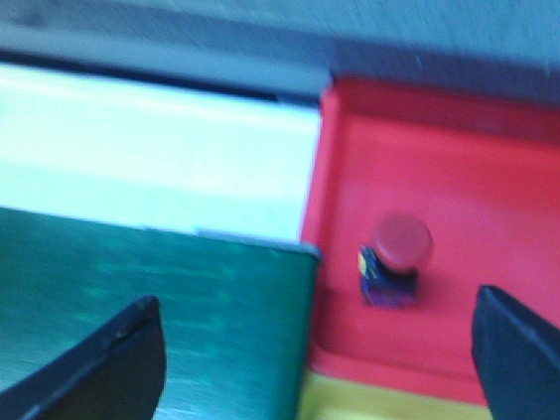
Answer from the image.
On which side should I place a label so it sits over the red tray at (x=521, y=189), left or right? right
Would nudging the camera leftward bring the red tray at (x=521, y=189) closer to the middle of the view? no
